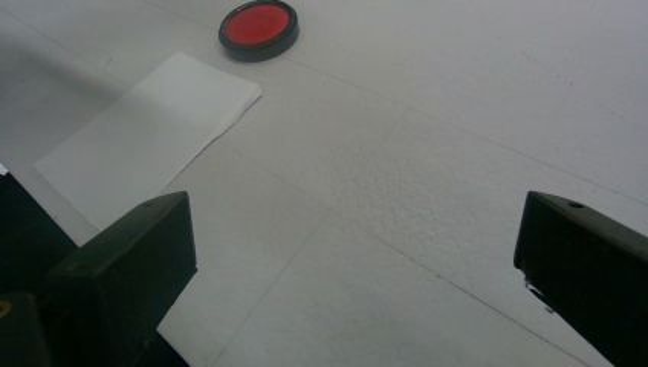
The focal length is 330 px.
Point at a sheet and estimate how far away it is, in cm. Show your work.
Pixel: (145, 133)
Edge pixels: (68, 201), (228, 75)
Size in pixels = √((228 - 68)² + (201 - 75)²) = 204 px
Physical size ≈ 14.6 cm
Depth = focal length × physical size / size in pixels = 330 × 14.6 / 204 = 23.6 cm
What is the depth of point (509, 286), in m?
0.16
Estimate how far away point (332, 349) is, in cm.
15.7
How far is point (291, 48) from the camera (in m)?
0.28
